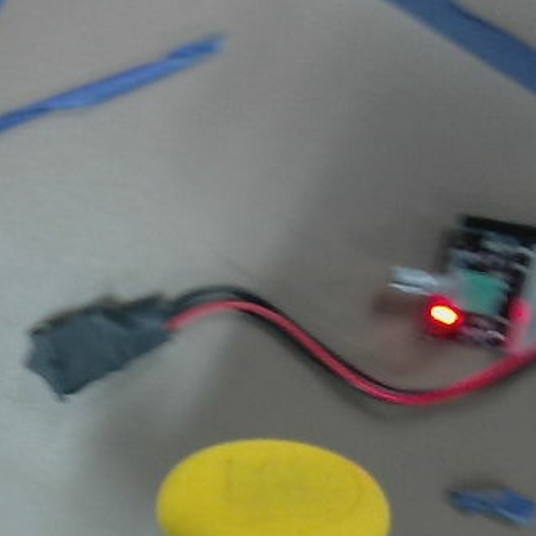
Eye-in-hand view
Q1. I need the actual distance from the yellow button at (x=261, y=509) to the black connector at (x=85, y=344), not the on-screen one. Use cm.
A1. Estimated: 7.9 cm.

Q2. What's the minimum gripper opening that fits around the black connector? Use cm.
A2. 1.8 cm

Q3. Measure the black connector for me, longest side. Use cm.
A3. It measures roughly 4.1 cm.

